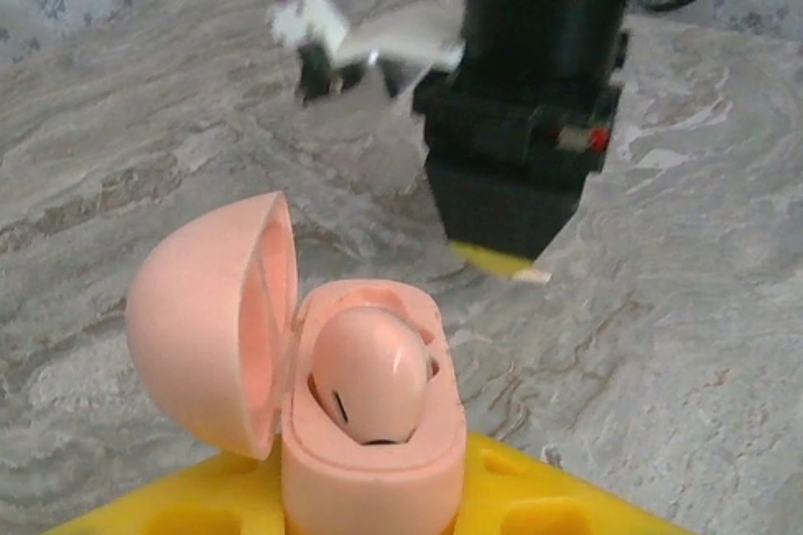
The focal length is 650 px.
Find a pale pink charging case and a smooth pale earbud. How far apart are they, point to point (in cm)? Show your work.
Pale pink charging case: pixel (219, 331), depth: about 6.2 cm
Smooth pale earbud: pixel (369, 356), depth: about 6.6 cm
Difference in the image plane: about 1.5 cm
Depth difference = 6.6 - 6.2 = 0.4 cm
Straight-line distance = sqrt(difference in the image plane^2 + depth difference^2) = sqrt(1.5^2 + 0.4^2) = 1.6 cm
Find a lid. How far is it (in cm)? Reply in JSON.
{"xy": [211, 300], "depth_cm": 6.5}
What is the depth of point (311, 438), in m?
0.065
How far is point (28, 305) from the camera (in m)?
0.321
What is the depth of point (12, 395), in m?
0.278
